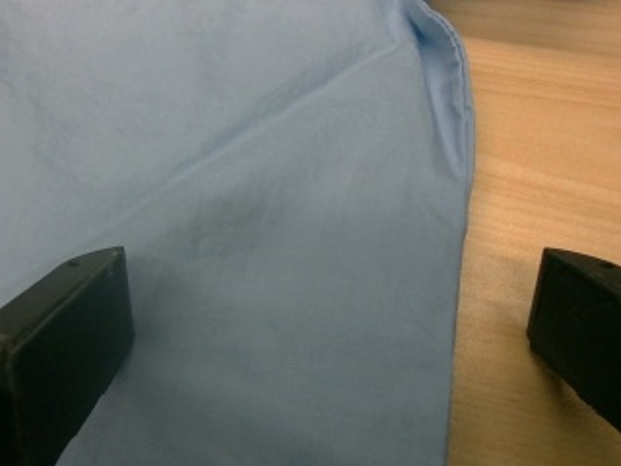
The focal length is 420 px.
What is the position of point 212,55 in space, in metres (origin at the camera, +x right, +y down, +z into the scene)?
(-0.033, -0.059, 0.138)

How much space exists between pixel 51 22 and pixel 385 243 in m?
0.14

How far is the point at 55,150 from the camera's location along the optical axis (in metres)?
0.11

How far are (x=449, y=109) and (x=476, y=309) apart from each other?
0.05 meters

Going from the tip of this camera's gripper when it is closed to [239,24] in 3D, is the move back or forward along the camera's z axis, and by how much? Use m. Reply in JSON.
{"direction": "forward", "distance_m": 0.030}

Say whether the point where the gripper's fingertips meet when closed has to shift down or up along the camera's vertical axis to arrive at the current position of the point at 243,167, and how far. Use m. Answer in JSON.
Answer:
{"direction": "up", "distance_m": 0.025}

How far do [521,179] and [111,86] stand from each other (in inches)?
5.11

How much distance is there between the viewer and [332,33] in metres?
0.13

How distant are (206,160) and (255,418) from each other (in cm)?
6.3

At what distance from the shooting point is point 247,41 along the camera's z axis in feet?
0.46

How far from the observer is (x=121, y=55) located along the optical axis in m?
0.14

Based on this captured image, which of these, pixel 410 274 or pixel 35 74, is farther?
pixel 35 74

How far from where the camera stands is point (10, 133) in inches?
4.51

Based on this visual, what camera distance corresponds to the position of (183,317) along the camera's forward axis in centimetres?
9.1

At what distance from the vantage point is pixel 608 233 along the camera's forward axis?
11.6cm

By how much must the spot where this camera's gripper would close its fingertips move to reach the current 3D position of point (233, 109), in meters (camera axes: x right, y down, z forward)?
(-0.025, -0.043, 0.005)

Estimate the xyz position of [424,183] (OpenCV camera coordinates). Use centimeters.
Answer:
(2.7, -1.2, 10.3)

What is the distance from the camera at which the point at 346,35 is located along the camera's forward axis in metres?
0.13

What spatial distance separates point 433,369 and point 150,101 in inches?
4.18

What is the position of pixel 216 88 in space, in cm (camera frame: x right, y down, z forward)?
(-2.8, -4.3, 12.3)

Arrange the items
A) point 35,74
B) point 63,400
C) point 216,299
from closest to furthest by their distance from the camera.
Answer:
point 63,400
point 216,299
point 35,74

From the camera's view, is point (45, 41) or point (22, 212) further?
point (45, 41)

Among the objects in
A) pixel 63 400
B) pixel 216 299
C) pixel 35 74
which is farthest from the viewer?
pixel 35 74

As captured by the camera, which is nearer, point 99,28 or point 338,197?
point 338,197

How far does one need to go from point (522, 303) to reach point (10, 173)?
0.447 ft

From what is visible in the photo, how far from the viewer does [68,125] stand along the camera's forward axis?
4.59 inches

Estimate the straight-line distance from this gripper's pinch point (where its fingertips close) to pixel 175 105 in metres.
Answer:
0.06
